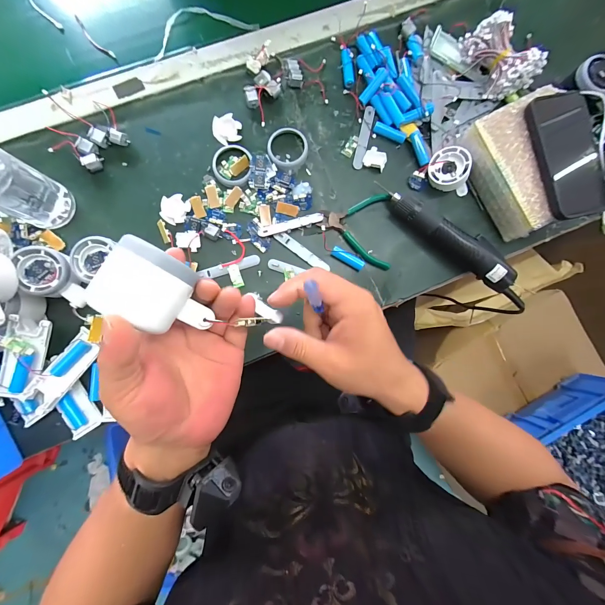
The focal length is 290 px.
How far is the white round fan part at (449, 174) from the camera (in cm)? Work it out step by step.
Edges: (459, 146), (459, 196)
Actual size parallel to the image plane ≈ 7.4 cm
Size in the image = 196 − 146 = 50 px
Depth = focal length × actual size ÷ size in the image = 290 × 7.4 ÷ 50 = 42.9 cm
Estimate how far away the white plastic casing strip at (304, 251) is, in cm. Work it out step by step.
Edges: (278, 234), (327, 270)
Actual size parallel to the image plane ≈ 8.7 cm
Size in the image = √((327 − 278)² + (270 − 234)²) = 61 px
Depth = focal length × actual size ÷ size in the image = 290 × 8.7 ÷ 61 = 41.4 cm
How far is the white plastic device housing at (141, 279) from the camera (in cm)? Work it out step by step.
Edges: (101, 264), (208, 328)
Actual size parallel to the image plane ≈ 9.0 cm
Size in the image = √((208 − 101)² + (328 − 264)²) = 125 px
Depth = focal length × actual size ÷ size in the image = 290 × 9.0 ÷ 125 = 20.9 cm
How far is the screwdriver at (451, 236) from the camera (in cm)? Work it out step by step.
Edges: (387, 194), (514, 283)
Actual size parallel to the image plane ≈ 22.1 cm
Size in the image = √((514 − 387)² + (283 − 194)²) = 155 px
Depth = focal length × actual size ÷ size in the image = 290 × 22.1 ÷ 155 = 41.3 cm
